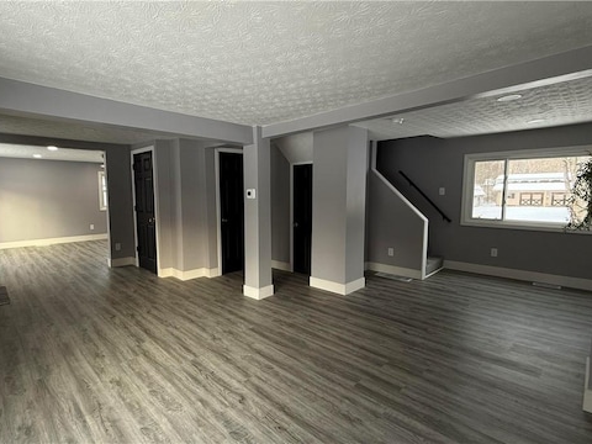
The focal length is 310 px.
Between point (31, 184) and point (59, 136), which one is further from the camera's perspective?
point (31, 184)

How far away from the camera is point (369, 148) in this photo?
222 inches

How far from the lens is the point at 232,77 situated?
7.17 feet

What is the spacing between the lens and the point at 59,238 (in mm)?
7741

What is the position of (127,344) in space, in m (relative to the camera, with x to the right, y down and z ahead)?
(-1.62, 1.17, 2.74)

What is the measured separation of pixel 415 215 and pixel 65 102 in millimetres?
4837

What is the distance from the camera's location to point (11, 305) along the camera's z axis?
3.49 meters

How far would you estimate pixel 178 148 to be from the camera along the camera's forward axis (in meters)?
4.67

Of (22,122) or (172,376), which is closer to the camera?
(172,376)

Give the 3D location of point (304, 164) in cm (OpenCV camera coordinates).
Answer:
(10, -96, 515)

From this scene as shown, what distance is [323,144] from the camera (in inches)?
170

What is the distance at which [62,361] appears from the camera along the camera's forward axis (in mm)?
2381

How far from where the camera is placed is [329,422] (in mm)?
1948

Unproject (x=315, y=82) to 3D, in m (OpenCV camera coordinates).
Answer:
(0.13, -1.08, 2.39)

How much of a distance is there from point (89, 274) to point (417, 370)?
17.1ft

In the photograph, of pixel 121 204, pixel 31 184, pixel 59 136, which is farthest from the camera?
pixel 31 184

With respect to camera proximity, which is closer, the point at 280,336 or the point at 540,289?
the point at 280,336

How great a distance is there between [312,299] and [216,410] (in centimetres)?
226

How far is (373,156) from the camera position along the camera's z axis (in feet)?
18.7

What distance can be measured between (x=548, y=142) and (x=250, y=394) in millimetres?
5563

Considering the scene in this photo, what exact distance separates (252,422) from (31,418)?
4.63ft

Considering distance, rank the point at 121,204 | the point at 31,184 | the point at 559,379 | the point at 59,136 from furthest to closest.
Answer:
the point at 31,184 > the point at 121,204 > the point at 59,136 > the point at 559,379

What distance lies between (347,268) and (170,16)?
3.55m
